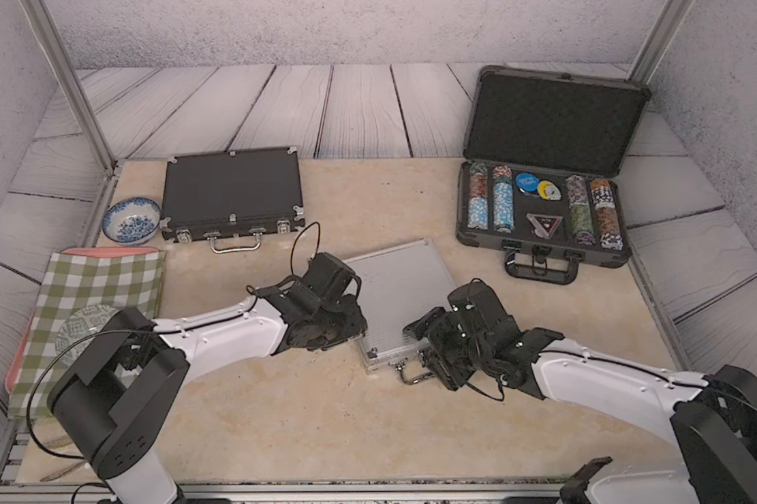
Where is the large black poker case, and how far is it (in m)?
(539, 186), 1.100 m
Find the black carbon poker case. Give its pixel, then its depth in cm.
(235, 197), 108.7 cm
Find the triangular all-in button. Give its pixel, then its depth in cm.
(545, 226), 104.6 cm
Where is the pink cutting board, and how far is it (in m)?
(94, 249), 1.074 m
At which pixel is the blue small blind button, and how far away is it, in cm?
(527, 182), 111.4 cm
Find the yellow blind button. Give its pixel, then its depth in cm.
(546, 189), 109.9 cm
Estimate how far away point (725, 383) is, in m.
0.464
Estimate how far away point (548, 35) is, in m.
1.030
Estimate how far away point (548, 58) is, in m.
1.071
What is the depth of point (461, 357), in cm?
75.2
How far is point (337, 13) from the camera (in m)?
0.996
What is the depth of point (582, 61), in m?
1.072
